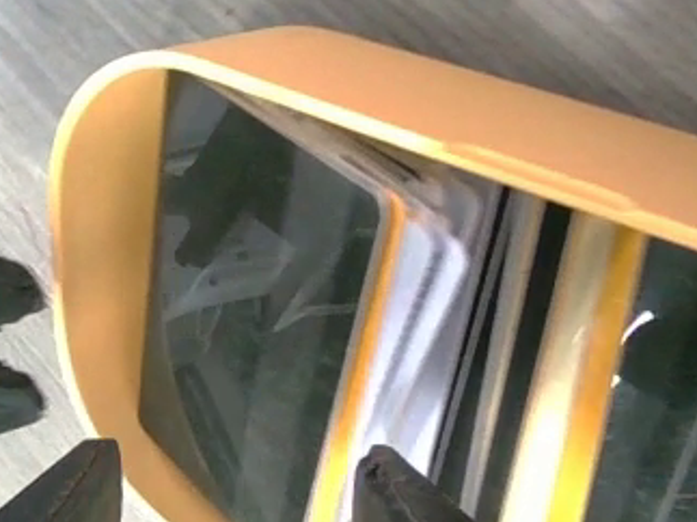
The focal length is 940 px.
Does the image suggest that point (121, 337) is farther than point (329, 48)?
Yes

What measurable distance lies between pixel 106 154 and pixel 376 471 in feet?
0.270

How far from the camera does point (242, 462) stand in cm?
17.4

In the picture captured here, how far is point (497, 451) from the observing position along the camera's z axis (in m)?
0.162

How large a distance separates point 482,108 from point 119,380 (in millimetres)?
100

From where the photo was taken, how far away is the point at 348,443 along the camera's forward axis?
15.3 cm

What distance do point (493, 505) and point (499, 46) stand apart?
79 mm

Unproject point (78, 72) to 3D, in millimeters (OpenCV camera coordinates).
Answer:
(-66, -46, 228)

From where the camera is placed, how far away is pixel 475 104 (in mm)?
142

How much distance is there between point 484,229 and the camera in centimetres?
14.6

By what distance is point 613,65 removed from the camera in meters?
0.152

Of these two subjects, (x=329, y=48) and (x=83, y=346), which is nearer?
(x=329, y=48)

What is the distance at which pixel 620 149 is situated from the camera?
0.132 m

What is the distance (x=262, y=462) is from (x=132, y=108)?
0.222 feet

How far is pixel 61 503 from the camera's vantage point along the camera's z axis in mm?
107

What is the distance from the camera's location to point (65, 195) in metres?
0.178

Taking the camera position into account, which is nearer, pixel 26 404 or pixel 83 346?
pixel 26 404

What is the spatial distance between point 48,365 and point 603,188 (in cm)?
20.8

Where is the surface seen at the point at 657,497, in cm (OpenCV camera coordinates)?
(4.8, 3.7, 14.8)

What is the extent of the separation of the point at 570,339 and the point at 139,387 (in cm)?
9.3

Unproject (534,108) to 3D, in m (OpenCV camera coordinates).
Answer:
(0.027, -0.022, 0.143)
